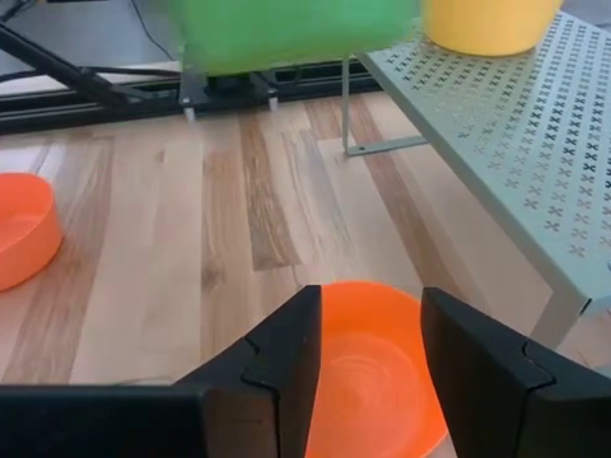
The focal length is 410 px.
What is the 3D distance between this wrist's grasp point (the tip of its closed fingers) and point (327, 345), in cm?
19.2

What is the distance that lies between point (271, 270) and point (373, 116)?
0.906ft

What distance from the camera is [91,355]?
30.5cm

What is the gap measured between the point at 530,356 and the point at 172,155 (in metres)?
0.47

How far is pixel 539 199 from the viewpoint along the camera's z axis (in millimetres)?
192

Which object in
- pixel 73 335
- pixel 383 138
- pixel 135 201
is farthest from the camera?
pixel 383 138

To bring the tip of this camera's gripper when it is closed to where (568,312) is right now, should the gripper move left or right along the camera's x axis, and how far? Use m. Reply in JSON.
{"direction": "right", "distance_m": 0.090}

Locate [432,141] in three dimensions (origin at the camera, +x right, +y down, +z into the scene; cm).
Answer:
(7.8, -5.4, 24.9)

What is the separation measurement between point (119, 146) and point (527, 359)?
52.7 centimetres

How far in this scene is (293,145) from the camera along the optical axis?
0.49 meters

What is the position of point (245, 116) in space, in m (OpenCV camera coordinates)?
(-0.077, -0.146, 0.544)

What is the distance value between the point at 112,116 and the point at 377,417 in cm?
49.2

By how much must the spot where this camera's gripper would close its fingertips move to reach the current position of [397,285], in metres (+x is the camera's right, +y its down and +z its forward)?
(0.057, 0.027, 0.223)

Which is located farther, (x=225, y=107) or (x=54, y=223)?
(x=225, y=107)

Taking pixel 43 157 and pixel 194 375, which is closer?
pixel 194 375

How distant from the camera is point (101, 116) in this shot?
0.55m

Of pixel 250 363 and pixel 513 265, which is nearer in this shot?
pixel 250 363

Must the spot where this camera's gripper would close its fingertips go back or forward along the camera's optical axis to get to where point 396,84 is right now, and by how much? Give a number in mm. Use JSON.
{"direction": "forward", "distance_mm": 180}

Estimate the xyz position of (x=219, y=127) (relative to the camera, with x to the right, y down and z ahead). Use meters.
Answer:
(-0.106, -0.126, 0.526)

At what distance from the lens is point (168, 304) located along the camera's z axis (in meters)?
0.33

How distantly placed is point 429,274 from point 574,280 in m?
0.18

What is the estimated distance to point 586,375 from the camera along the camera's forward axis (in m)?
0.06

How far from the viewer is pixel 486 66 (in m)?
0.30

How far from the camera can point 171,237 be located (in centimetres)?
39.0

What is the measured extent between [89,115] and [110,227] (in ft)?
0.72

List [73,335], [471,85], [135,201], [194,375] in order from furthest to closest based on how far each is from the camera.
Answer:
[135,201] > [73,335] > [471,85] > [194,375]

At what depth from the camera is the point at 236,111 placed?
556 millimetres
